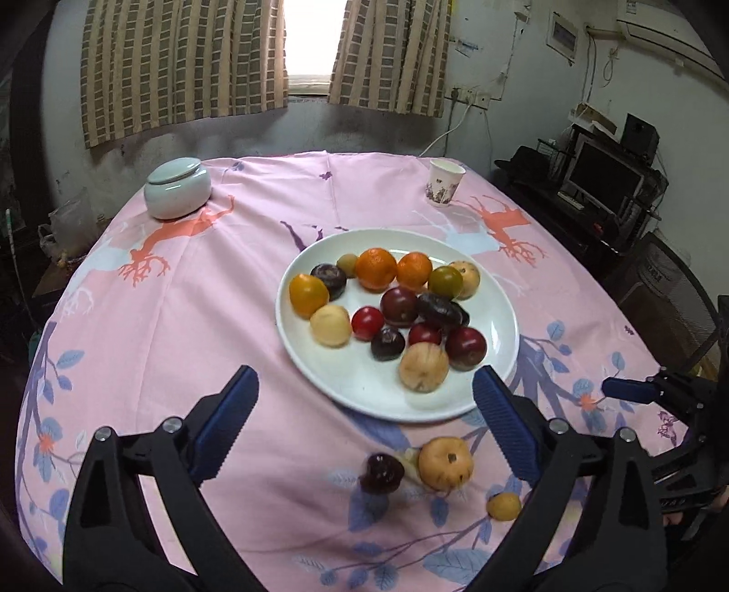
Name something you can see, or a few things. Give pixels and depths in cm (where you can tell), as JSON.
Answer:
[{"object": "pale lidded jar", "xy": [178, 187], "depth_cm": 37.7}, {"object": "monitor", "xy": [606, 180]}, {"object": "white plate", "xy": [464, 390], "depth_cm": 23.5}, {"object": "small yellow fruit", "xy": [504, 507], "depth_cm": 14.4}, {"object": "pink cloth", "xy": [182, 319], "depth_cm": 26.1}, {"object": "paper cup", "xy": [445, 182], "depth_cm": 48.1}]

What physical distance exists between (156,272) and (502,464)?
0.46 meters

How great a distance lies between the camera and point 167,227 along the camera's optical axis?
0.39m

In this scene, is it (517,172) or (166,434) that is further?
(517,172)

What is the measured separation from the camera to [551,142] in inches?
43.49

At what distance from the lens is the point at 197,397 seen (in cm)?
20.5

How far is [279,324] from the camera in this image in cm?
23.7

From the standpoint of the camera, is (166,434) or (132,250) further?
(132,250)

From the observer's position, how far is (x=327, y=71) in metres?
0.87

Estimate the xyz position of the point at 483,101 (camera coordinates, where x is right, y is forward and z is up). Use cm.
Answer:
(57.2, 103.5, 90.0)

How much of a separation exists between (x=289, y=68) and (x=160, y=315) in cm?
105.2

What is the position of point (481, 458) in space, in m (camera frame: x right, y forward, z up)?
(0.102, 0.194, -0.147)

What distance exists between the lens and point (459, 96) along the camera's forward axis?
1.01 metres

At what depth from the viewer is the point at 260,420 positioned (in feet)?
0.67

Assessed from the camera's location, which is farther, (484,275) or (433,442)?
(484,275)

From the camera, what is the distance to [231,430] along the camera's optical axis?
8.3cm

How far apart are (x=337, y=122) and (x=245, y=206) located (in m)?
0.79

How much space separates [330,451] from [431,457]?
7.8 cm
